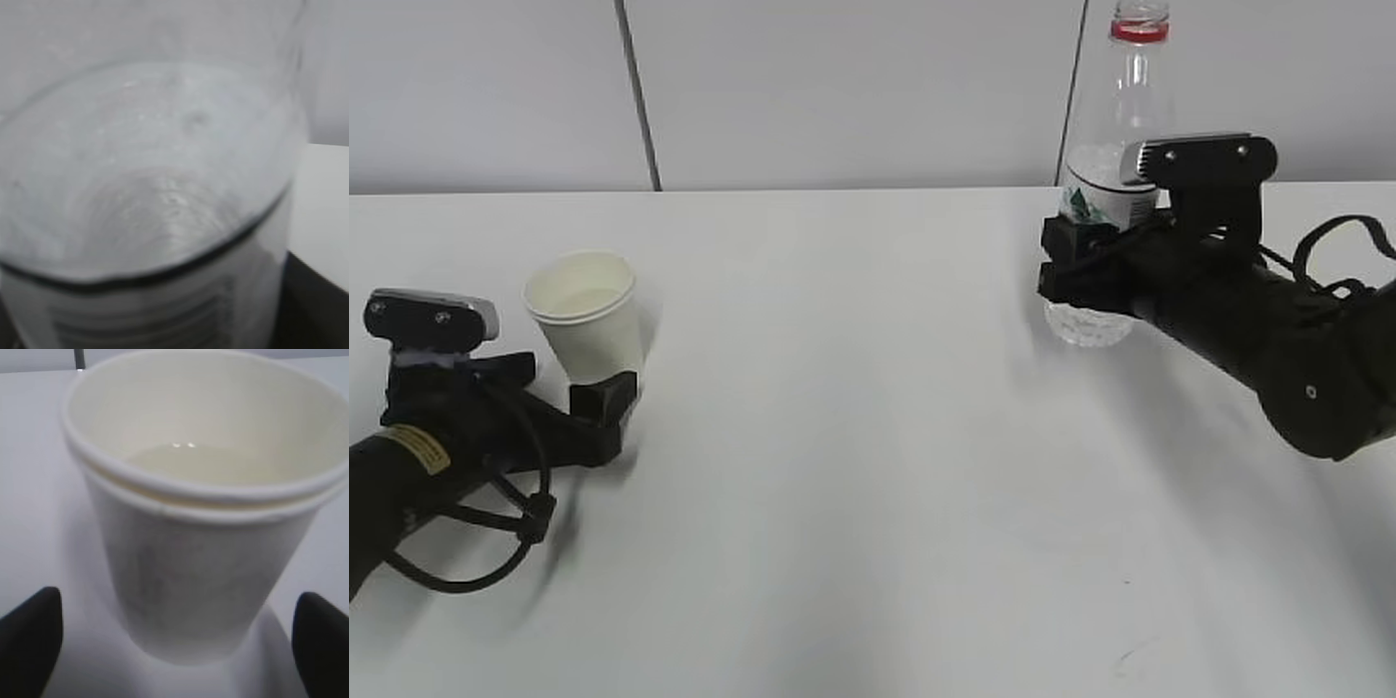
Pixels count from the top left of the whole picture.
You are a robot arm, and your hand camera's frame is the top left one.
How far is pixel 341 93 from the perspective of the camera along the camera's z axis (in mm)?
327

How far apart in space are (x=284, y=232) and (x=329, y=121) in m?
0.14

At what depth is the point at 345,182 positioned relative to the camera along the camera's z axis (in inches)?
11.61

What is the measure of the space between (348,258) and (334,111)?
15.5 cm

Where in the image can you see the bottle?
(144, 188)

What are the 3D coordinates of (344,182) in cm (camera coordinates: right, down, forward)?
(13.8, 0.7, 29.5)

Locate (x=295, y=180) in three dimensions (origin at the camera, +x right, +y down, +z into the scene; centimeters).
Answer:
(10.1, 0.5, 30.2)

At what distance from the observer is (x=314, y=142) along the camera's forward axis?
0.36 meters

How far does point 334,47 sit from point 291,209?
5.69 inches

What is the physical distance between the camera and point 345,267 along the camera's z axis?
9.30 inches

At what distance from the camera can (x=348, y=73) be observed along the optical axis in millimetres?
314

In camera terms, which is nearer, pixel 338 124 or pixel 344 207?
pixel 344 207

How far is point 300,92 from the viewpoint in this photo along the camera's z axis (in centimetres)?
33.0

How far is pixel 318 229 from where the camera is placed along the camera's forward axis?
26.2cm

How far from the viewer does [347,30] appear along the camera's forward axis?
292 mm

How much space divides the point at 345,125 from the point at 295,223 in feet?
0.45
